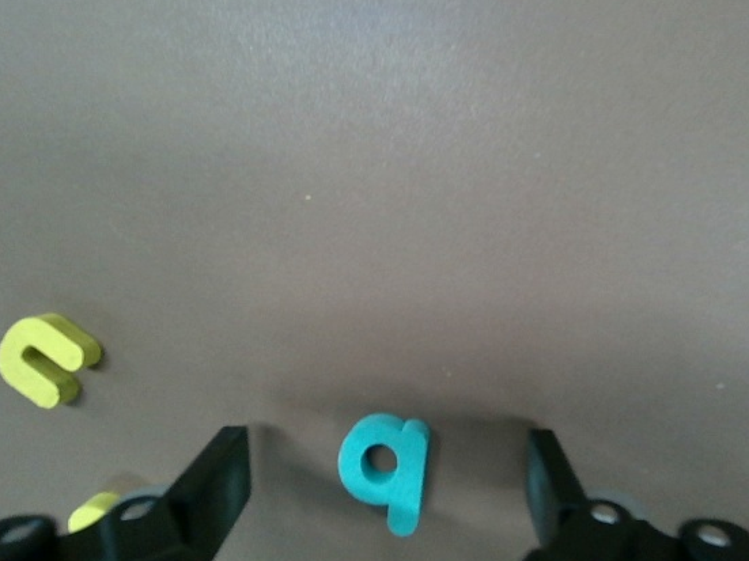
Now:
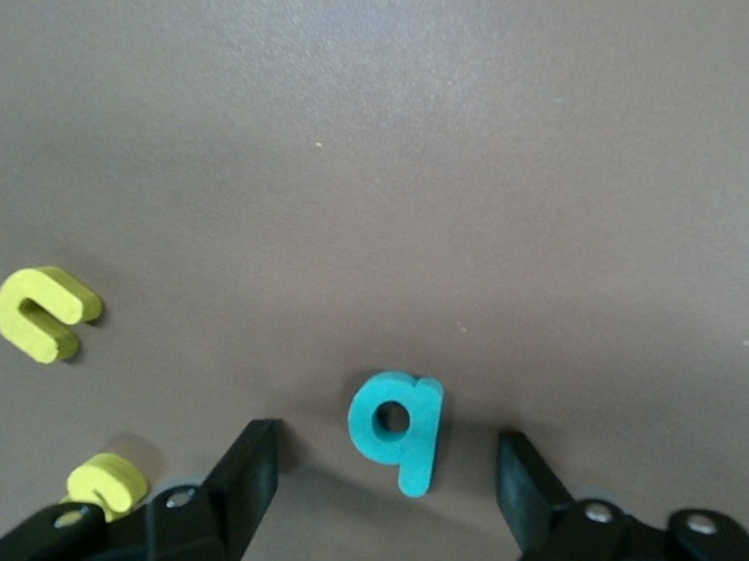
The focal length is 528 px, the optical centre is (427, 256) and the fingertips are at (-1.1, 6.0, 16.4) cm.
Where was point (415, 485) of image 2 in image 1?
[404, 524]
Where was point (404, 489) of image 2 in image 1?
[393, 529]
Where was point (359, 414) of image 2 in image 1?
[349, 456]
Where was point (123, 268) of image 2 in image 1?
[121, 314]
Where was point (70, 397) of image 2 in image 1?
[71, 439]
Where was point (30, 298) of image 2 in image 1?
[32, 345]
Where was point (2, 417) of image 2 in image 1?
[5, 460]
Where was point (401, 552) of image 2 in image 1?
out of view
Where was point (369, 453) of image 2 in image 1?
[358, 494]
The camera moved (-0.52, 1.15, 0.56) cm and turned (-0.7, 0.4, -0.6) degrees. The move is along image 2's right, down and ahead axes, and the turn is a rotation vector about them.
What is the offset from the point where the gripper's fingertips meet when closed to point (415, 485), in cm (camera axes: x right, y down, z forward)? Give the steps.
Same point in image 1: (404, 524)
Lens distortion: small
Corrected for the turn = (404, 524) rotated by (0.7, -0.4, 0.6) degrees = (398, 516)
Shift in y = 516 - 485 = 31 px
Pixels from centre = 516 - 256 = 260 px
Depth = (focal length × move down - pixels from centre × move ahead) / shift = (528 × 1.15 - 260 × 0.56) / 31 = (607.2 - 145.6) / 31 = 461.6 / 31 = 14.9 cm
Right of the camera = (x - centre x) × depth / focal length = (415 - 427) × 14.9 / 528 = -0.3 cm
Down from the camera = (y - centre y) × depth / focal length = (485 - 256) × 14.9 / 528 = 6.5 cm
Offset = (right, down, depth) - fingertips = (-0.3, 6.5, 14.9) - (-1.1, 6.0, 16.4) = (0.8, 0.5, -1.5) cm
If I closed now, would that point be between the fingertips? yes
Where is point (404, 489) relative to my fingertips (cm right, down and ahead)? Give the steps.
Same point in image 1: (393, 529)
Lens distortion: small
Corrected for the turn = (393, 529) rotated by (0.7, -0.4, 0.6) degrees = (387, 521)
Shift in y = 521 - 489 = 32 px
Pixels from centre = 521 - 256 = 265 px
Depth = (focal length × move down - pixels from centre × move ahead) / shift = (528 × 1.15 - 265 × 0.56) / 32 = (607.2 - 148.4) / 32 = 458.8 / 32 = 14.3 cm
Right of the camera = (x - centre x) × depth / focal length = (404 - 427) × 14.3 / 528 = -0.6 cm
Down from the camera = (y - centre y) × depth / focal length = (489 - 256) × 14.3 / 528 = 6.3 cm
Offset = (right, down, depth) - fingertips = (-0.6, 6.3, 14.3) - (-1.1, 6.0, 16.4) = (0.5, 0.3, -2.1) cm
If I closed now, would that point be between the fingertips? yes
